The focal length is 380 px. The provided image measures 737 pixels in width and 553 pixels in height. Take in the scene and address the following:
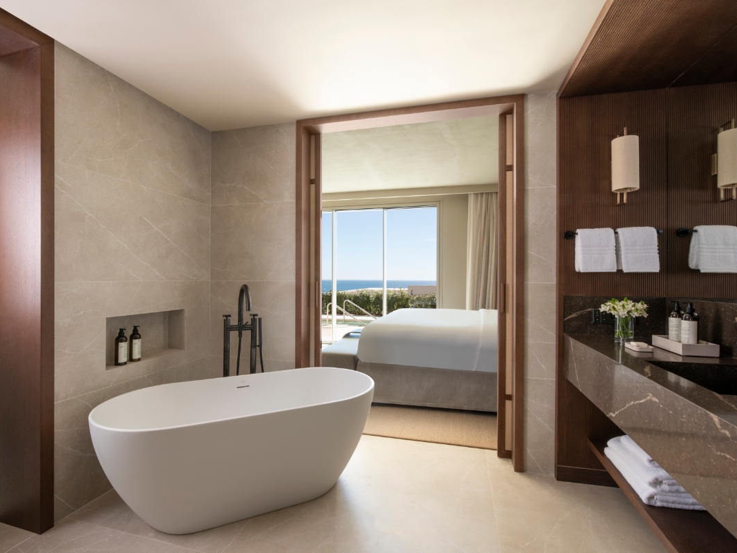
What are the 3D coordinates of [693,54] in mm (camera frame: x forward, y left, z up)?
(1705, -1440, 984)

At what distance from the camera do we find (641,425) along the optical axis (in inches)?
52.2

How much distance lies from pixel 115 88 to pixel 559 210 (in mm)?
2670

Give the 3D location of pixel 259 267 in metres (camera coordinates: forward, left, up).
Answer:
(2.87, 0.81, 0.07)

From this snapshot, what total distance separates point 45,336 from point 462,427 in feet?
9.01

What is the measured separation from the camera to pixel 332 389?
8.00 feet

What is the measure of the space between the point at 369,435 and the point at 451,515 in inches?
42.0

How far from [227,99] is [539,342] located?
248 centimetres

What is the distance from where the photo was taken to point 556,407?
2338mm

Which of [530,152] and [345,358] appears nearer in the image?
[530,152]

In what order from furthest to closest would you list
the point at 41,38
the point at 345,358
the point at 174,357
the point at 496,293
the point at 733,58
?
the point at 496,293 → the point at 345,358 → the point at 174,357 → the point at 41,38 → the point at 733,58

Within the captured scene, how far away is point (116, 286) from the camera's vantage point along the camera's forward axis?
219cm

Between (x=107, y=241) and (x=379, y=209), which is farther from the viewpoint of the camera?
(x=379, y=209)

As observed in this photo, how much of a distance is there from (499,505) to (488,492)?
0.13m

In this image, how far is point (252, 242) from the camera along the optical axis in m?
2.88

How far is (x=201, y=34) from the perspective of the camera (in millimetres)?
1800

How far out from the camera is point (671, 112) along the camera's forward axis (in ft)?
6.37

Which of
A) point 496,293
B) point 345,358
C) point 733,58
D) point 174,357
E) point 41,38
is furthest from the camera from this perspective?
point 496,293

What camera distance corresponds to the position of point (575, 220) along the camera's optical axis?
2.24 meters

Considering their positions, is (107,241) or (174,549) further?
(107,241)

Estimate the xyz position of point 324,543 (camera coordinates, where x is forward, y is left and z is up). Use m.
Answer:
(1.73, 0.20, -1.20)

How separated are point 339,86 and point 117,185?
4.62 feet

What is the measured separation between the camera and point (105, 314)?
6.95 feet
